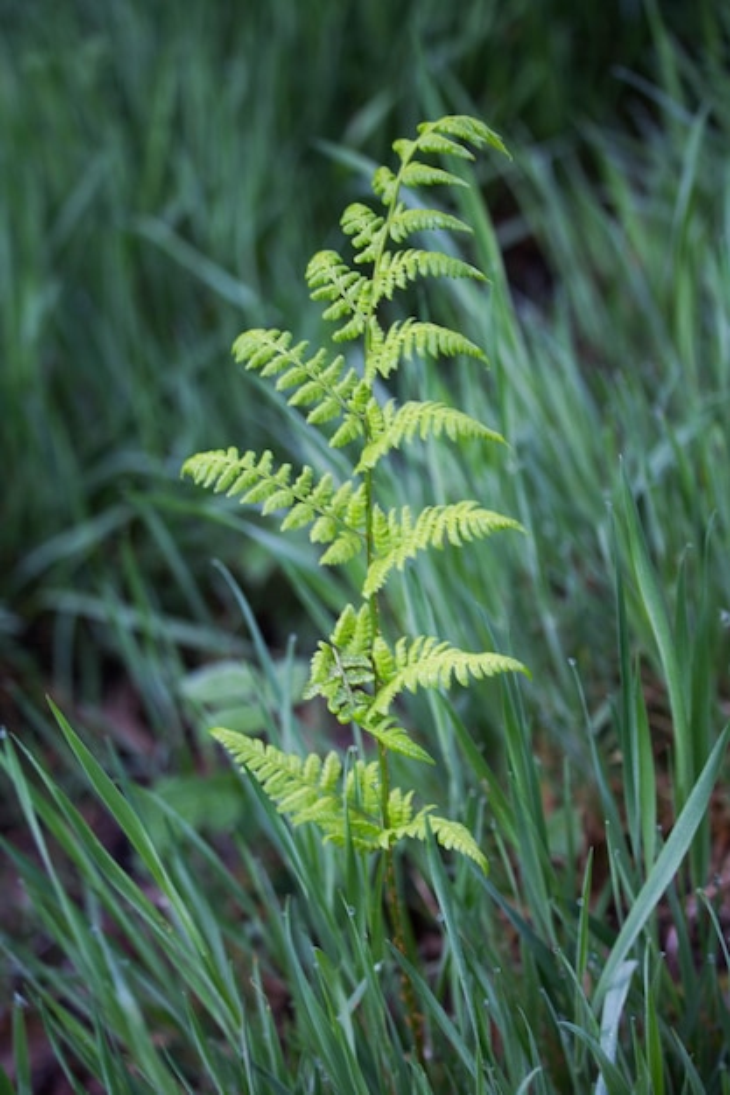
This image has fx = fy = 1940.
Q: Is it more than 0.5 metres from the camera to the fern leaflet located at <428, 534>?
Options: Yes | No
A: Yes
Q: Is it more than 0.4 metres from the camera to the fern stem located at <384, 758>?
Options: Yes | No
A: Yes
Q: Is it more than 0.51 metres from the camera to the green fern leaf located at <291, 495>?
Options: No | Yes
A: Yes
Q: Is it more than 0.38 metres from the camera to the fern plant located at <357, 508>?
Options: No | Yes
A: Yes
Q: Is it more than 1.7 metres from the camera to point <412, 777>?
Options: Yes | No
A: No
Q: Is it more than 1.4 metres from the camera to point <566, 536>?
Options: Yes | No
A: No
